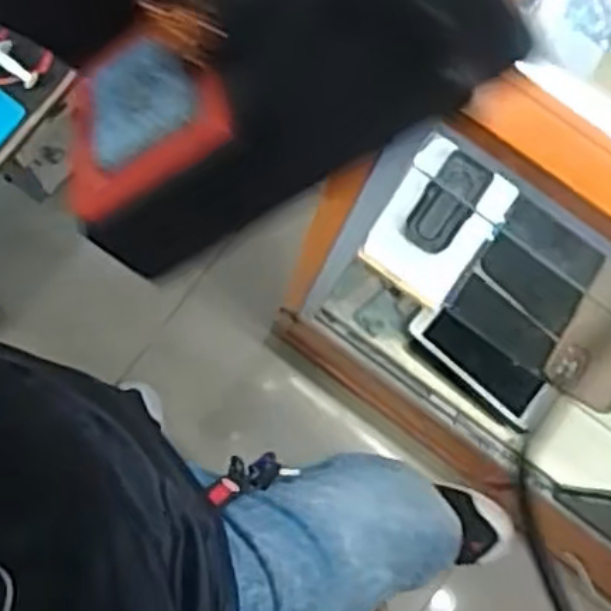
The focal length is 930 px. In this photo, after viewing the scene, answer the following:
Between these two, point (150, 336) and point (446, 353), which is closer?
point (446, 353)

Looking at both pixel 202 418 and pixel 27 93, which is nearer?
pixel 27 93

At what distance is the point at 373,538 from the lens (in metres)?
0.794

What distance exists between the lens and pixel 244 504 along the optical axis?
2.376 ft

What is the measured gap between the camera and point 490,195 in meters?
0.957

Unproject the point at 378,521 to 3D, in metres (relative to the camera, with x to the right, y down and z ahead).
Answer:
(0.062, 0.184, 0.813)

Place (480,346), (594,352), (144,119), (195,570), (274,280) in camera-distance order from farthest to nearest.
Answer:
1. (274,280)
2. (480,346)
3. (594,352)
4. (195,570)
5. (144,119)

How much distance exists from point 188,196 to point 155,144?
0.016 meters

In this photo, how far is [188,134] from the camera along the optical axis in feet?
0.753

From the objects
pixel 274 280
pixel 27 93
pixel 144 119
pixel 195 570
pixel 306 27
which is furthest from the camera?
pixel 274 280

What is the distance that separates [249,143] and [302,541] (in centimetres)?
55.1

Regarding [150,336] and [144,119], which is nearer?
[144,119]

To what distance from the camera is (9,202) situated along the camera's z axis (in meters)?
1.499

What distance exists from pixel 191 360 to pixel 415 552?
0.743m

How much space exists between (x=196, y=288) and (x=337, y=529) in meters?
0.801

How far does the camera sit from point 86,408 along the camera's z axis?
24.06 inches

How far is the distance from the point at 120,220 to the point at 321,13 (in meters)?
0.079

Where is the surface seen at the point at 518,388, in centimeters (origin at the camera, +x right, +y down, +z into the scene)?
(26.4, 10.3, 118.9)

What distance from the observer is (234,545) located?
2.211ft

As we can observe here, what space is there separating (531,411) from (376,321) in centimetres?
22.2

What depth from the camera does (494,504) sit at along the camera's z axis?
1368mm

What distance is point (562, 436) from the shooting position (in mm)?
1267

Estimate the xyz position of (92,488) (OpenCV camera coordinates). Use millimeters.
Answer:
(-113, 97, 490)
